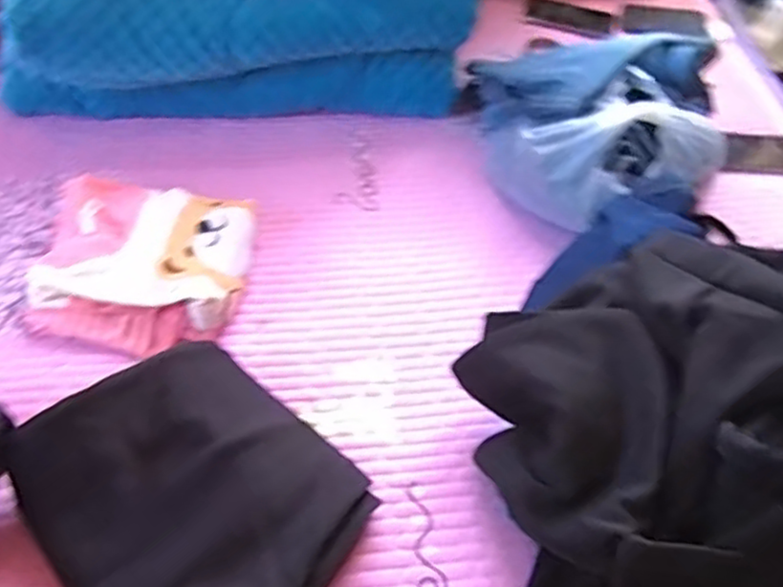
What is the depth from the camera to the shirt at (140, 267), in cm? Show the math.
Edge pixels: (32, 265), (239, 301)
Actual size across the line of sight ≈ 24.5 cm
Size in the image = √((239 - 32)² + (301 - 265)²) = 210 px
Focal length ≈ 710 px
Distance from the camera = focal length × actual size / size in the image = 710 × 24.5 / 210 = 82.8 cm
